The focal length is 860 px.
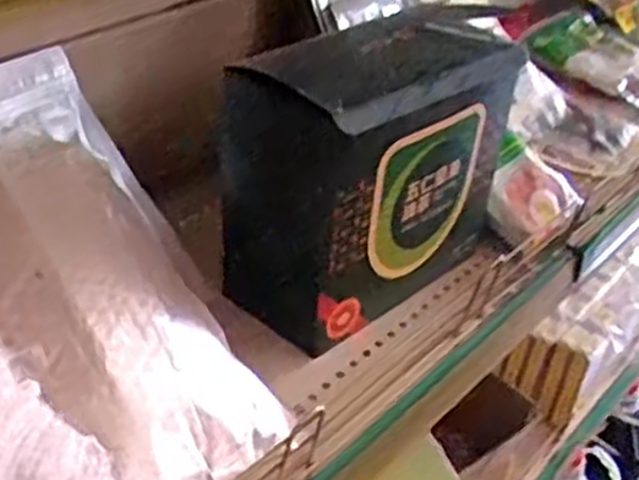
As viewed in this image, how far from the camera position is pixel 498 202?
72.9cm

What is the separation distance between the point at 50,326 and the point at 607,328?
2.608 ft

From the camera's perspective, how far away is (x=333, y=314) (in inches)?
23.51

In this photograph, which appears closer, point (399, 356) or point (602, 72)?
point (399, 356)

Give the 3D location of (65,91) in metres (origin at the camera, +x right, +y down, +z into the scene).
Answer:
(-0.184, -0.107, 0.620)

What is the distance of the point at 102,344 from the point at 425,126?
0.25 metres

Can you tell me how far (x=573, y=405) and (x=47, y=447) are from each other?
3.271 ft

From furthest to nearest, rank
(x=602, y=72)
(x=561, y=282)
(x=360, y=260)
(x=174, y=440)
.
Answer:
1. (x=602, y=72)
2. (x=561, y=282)
3. (x=360, y=260)
4. (x=174, y=440)

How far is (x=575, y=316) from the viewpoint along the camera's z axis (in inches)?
41.56

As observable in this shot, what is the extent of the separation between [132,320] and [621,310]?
0.81 m

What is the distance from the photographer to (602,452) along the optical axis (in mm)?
1254

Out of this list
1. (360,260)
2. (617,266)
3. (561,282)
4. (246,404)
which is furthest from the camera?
(617,266)

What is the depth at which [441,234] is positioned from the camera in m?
0.66

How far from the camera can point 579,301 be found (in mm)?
1081

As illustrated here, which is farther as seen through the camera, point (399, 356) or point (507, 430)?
point (507, 430)

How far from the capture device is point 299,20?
75.5 centimetres

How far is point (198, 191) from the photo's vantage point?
0.76 metres

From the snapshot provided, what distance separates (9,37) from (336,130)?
36.6 cm

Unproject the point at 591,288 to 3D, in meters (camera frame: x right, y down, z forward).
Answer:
(0.352, 0.063, 1.106)

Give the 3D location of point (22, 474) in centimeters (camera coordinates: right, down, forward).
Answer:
(-5.7, 4.5, 16.4)

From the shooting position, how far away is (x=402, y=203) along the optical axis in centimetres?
59.2

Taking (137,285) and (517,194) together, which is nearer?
(137,285)

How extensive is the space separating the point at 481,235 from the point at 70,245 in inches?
14.21
